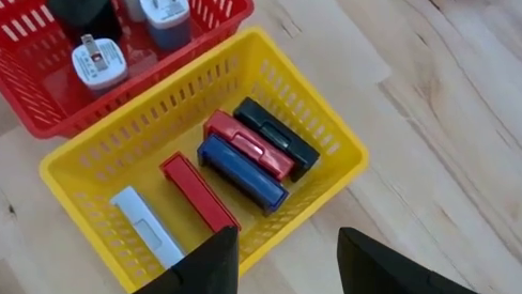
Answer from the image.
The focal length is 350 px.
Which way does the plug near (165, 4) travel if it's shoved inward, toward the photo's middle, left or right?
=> Right
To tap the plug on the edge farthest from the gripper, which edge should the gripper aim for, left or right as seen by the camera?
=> Left
